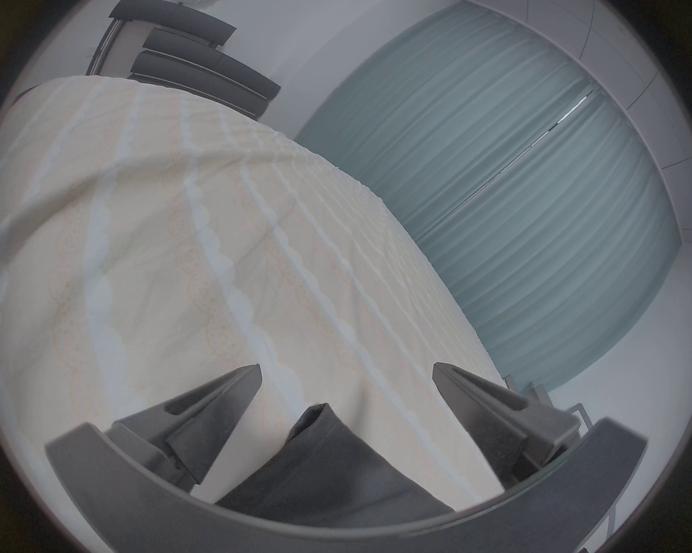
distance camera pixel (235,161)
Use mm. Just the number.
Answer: 183
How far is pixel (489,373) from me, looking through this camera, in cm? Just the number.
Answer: 58.2
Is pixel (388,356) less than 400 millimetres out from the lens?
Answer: yes
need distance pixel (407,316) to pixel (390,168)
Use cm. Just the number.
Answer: 137.6
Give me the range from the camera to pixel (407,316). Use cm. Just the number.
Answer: 28.6
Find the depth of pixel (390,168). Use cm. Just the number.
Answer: 129.9
